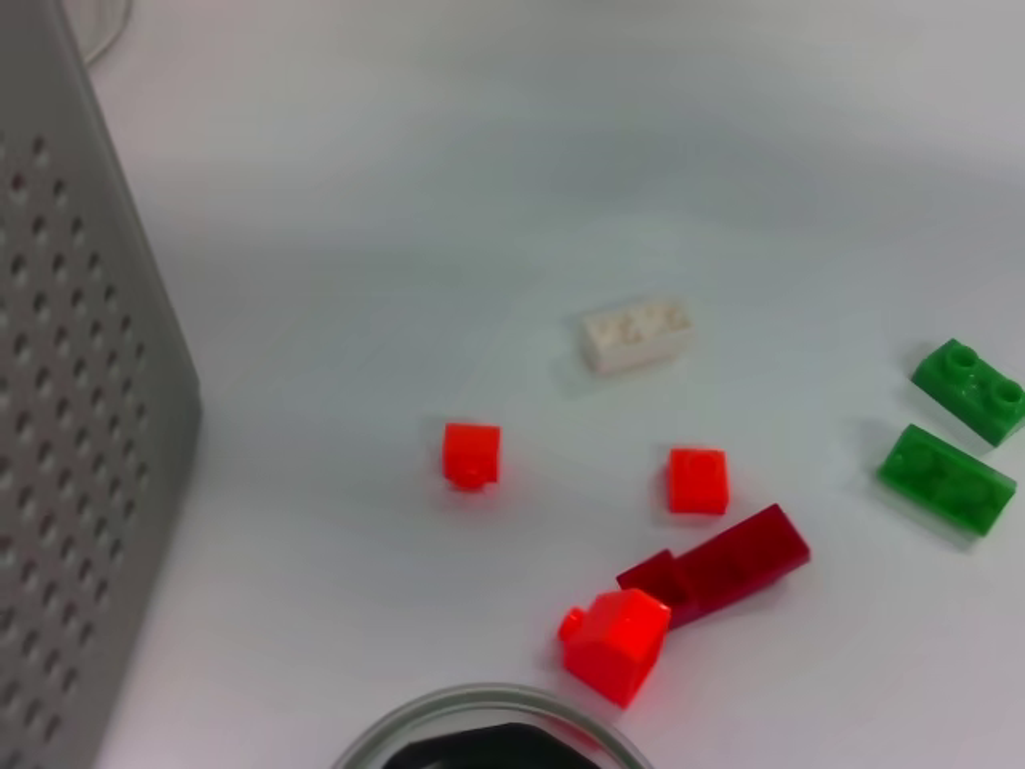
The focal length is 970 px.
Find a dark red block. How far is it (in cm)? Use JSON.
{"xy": [721, 564], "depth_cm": 25.4}
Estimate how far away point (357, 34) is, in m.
0.410
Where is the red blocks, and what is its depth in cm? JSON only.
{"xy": [617, 643], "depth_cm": 22.1}
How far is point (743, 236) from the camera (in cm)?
34.1
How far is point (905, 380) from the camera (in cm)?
30.3
